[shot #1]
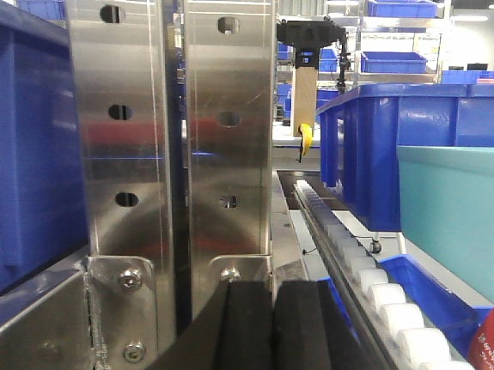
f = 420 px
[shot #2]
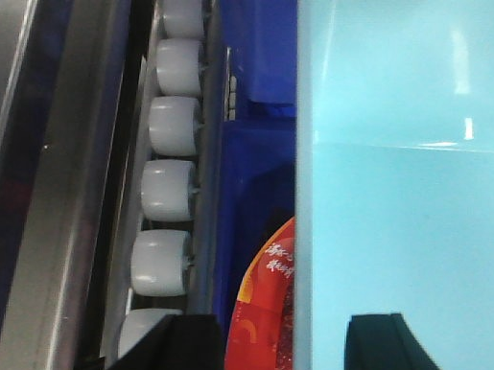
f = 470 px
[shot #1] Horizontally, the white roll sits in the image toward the right.
